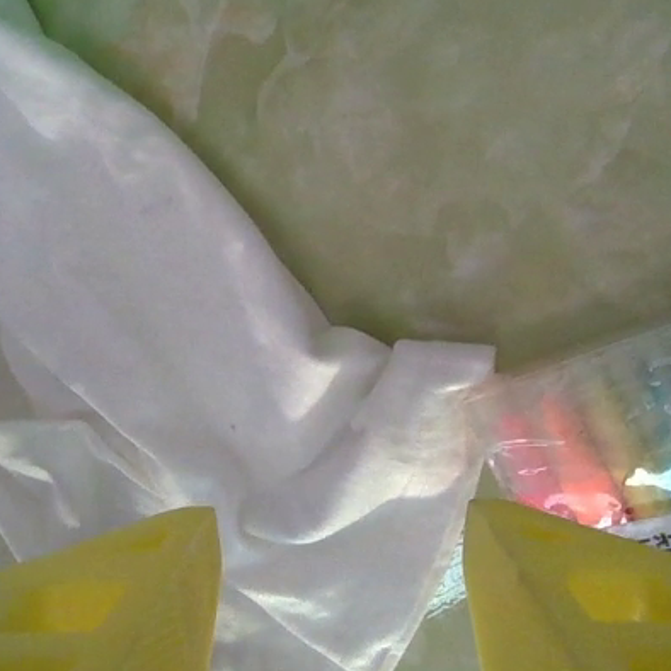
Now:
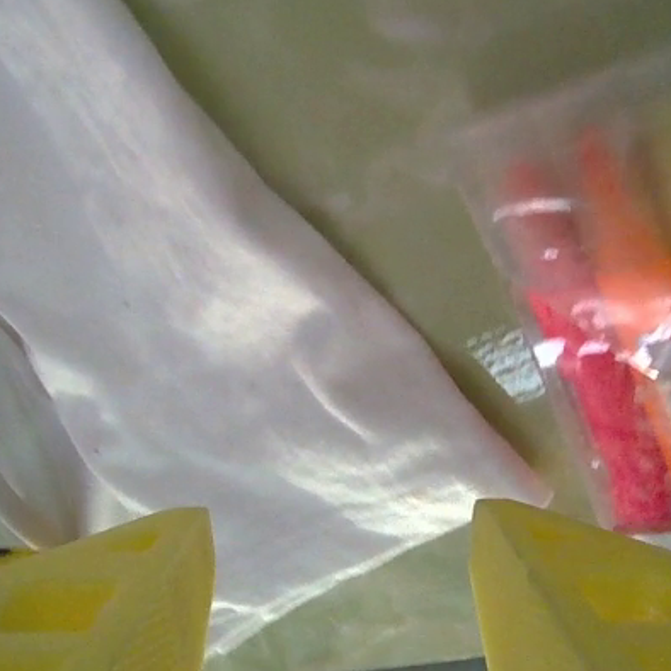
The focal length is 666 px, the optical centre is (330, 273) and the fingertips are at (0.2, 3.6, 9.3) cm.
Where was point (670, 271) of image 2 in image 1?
[604, 482]
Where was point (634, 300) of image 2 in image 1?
[585, 500]
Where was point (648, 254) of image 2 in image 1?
[590, 472]
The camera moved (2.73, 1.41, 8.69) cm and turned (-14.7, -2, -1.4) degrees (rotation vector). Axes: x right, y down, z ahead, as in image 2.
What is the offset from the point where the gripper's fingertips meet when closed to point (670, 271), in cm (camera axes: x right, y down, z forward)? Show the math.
Same point in image 1: (604, 482)
Lens distortion: small
Corrected for the turn = (604, 482) rotated by (14.7, 2, 1.4) degrees = (615, 313)
Disparity in x = 615 − 670 = -55 px
Pixels from centre = 615 − 330 = 285 px
Depth = (focal length × move right − pixels from centre × move ahead) / disparity = (666 × 2.73 − 285 × 8.69) / (-55) = (1818.18 − 2476.65) / (-55) = -658.47 / (-55) = 12.0 cm
Right of the camera = (x − centre x) × depth / focal length = (670 − 330) × 12.0 / 666 = 6.1 cm
Down from the camera = (y − centre y) × depth / focal length = (271 − 273) × 12.0 / 666 = 0.0 cm
Offset = (right, down, depth) − fingertips = (6.1, 0.0, 12.0) − (0.2, 3.6, 9.3) = (5.9, -3.6, 2.7) cm
Would the fingertips close on that exact spot? no
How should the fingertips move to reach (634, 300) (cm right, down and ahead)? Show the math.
Same point in image 1: (585, 500)
Lens distortion: small
Corrected for the turn = (585, 500) rotated by (14.7, 2, 1.4) degrees = (594, 329)
Disparity in x = 594 − 634 = -40 px
Pixels from centre = 594 − 330 = 264 px
Depth = (focal length × move right − pixels from centre × move ahead) / disparity = (666 × 2.73 − 264 × 8.69) / (-40) = (1818.18 − 2294.16) / (-40) = -475.98 / (-40) = 11.9 cm
Right of the camera = (x − centre x) × depth / focal length = (634 − 330) × 11.9 / 666 = 5.4 cm
Down from the camera = (y − centre y) × depth / focal length = (300 − 273) × 11.9 / 666 = 0.5 cm
Offset = (right, down, depth) − fingertips = (5.4, 0.5, 11.9) − (0.2, 3.6, 9.3) = (5.2, -3.1, 2.6) cm
Would the fingertips close on that exact spot? no
